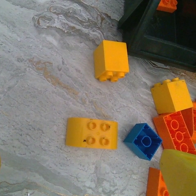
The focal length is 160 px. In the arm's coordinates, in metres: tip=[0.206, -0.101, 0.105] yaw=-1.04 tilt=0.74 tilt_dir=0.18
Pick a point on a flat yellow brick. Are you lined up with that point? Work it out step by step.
Flat yellow brick: pixel (92, 132)
Where the gripper would land if lowered straight down: (54, 148)
Gap right in the picture ~ 0.037 m
Gap up in the picture ~ 0.017 m
Picture right, in the arm's axes = (cos(yaw), sin(yaw)) = (cos(-1.04), sin(-1.04)) = (0.506, -0.862)
Picture up, in the arm's axes = (-sin(yaw), cos(yaw)) = (0.862, 0.506)
Move = gap right * picture right + gap up * picture up = 0.037 * (0.506, -0.862) + 0.017 * (0.862, 0.506) = (0.033, -0.023) m
New position = tip + move = (0.206, -0.101) + (0.033, -0.023) = (0.239, -0.124) m
Length of the move = sqrt(0.033**2 + (-0.023)**2) = 0.040 m
Lined up (within 0.02 m)? 0.040 >= 0.02, so no
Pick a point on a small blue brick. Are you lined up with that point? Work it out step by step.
Small blue brick: pixel (143, 140)
Where the gripper would land if lowered straight down: (54, 148)
Gap right in the picture ~ 0.107 m
Gap up in the picture ~ 0.008 m
Picture right, in the arm's axes = (cos(yaw), sin(yaw)) = (cos(-1.04), sin(-1.04)) = (0.506, -0.862)
Picture up, in the arm's axes = (-sin(yaw), cos(yaw)) = (0.862, 0.506)
Move = gap right * picture right + gap up * picture up = 0.107 * (0.506, -0.862) + 0.008 * (0.862, 0.506) = (0.061, -0.088) m
New position = tip + move = (0.206, -0.101) + (0.061, -0.088) = (0.267, -0.189) m
Length of the move = sqrt(0.061**2 + (-0.088)**2) = 0.107 m
Lined up (within 0.02 m)? 0.107 >= 0.02, so no
